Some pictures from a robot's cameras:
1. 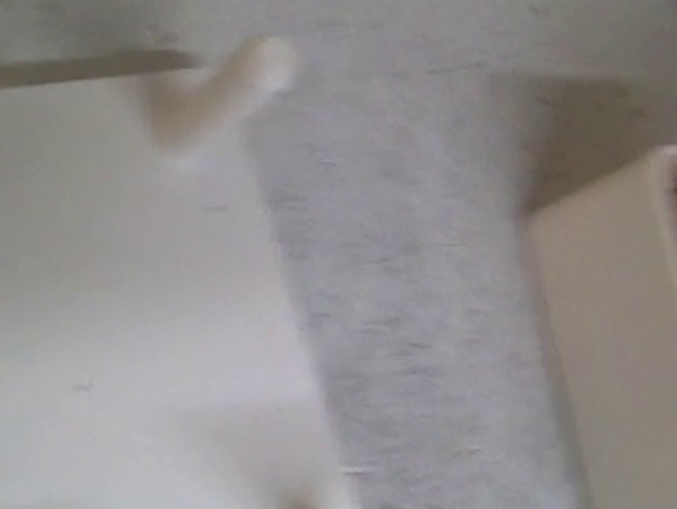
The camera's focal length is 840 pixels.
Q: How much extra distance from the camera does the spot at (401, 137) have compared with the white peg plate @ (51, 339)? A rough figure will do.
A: 89 millimetres behind.
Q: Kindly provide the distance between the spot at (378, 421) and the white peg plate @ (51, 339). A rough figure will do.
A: About 110 millimetres apart.
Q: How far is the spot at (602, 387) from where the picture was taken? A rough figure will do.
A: The depth is 294 millimetres.
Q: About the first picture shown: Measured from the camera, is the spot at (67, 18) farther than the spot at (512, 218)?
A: No.
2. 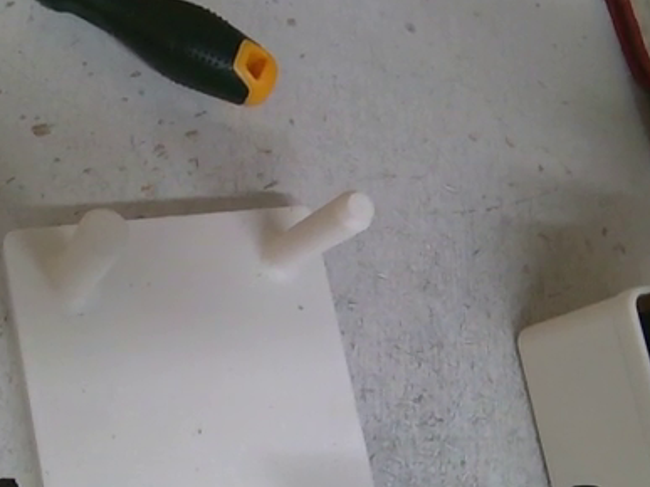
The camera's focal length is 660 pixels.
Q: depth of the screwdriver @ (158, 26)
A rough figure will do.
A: Close to 252 millimetres.
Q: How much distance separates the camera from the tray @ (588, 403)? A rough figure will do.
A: It's 292 millimetres away.
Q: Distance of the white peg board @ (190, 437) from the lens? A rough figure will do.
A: Around 222 millimetres.
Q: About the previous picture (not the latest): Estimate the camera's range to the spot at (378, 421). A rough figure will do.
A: Estimated at 275 millimetres.
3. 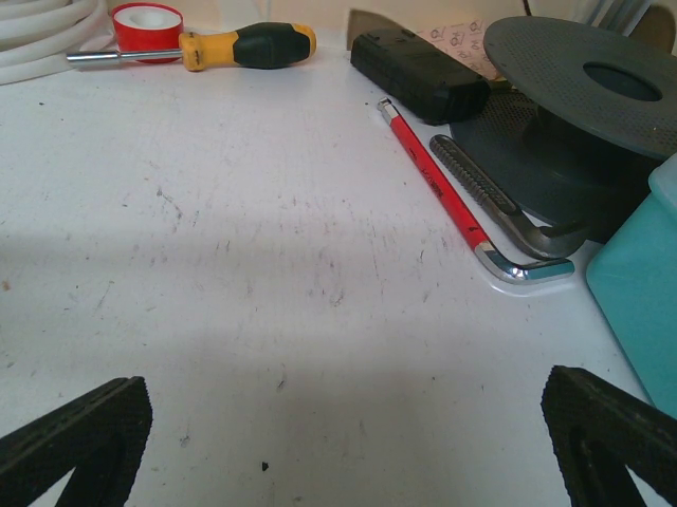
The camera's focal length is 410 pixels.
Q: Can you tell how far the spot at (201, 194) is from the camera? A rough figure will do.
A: The camera is 228 millimetres from the spot at (201, 194).
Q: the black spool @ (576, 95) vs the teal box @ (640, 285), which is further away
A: The more distant is the black spool.
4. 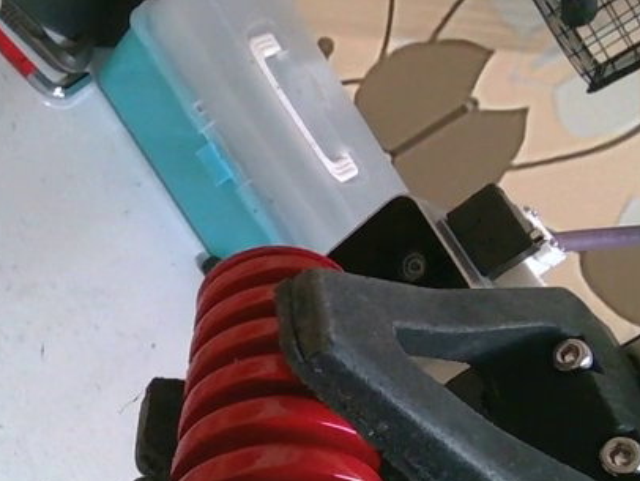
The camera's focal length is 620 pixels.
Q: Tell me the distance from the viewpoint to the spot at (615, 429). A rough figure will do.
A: Its depth is about 111 millimetres.
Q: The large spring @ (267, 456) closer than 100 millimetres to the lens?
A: Yes.
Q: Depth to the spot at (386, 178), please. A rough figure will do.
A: I'd estimate 550 millimetres.
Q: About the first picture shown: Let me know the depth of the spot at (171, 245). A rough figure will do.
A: Depth: 235 millimetres.
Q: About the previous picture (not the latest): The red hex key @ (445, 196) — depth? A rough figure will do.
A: 253 millimetres, roughly.
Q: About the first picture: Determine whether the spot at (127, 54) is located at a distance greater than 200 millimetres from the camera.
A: Yes.
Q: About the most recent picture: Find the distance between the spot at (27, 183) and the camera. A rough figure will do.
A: Estimated at 423 millimetres.
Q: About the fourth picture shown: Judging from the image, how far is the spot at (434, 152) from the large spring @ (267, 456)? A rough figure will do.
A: That's roughly 525 millimetres.
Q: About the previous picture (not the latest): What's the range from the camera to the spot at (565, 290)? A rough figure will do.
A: Depth: 225 millimetres.
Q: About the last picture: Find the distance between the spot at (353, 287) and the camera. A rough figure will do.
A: 85 millimetres or so.
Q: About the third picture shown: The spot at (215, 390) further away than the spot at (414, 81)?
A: No.
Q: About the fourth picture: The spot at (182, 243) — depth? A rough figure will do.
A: Estimated at 512 millimetres.
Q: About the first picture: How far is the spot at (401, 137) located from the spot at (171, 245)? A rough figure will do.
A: About 104 millimetres, straight-line.
